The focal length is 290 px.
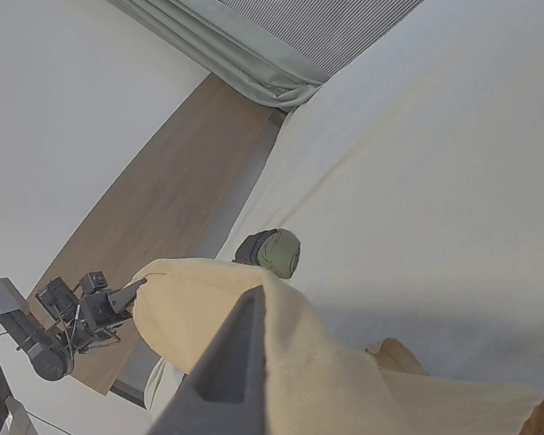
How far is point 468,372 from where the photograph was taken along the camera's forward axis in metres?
0.24

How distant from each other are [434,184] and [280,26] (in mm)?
1162

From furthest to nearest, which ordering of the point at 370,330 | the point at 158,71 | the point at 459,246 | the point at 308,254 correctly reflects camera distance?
1. the point at 158,71
2. the point at 308,254
3. the point at 370,330
4. the point at 459,246

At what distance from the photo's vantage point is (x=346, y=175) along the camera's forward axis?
2.075 feet

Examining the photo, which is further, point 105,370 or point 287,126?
point 287,126

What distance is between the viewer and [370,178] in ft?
1.80

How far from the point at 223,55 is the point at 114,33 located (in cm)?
60.6

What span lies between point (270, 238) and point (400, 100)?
442 millimetres

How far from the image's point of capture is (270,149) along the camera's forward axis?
54.70 inches

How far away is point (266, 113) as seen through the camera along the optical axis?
1.41 m

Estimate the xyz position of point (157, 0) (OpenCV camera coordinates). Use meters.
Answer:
(-0.553, -0.988, 1.050)

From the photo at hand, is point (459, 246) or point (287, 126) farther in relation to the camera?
point (287, 126)

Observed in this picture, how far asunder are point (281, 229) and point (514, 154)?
0.53 metres

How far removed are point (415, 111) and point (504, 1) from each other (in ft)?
1.02

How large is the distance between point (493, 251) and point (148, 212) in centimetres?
106.8

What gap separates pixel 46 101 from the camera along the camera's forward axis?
963mm

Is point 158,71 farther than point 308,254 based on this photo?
Yes

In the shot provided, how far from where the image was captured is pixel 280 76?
1.25 meters

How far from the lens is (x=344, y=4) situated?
974 millimetres

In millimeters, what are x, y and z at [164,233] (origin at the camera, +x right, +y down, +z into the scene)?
(-406, 73, 1082)

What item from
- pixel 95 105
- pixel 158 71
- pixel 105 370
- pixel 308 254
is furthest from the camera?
pixel 158 71

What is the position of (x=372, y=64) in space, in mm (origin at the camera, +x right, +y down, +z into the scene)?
(348, -499, 853)

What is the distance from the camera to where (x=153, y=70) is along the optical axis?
1221 mm
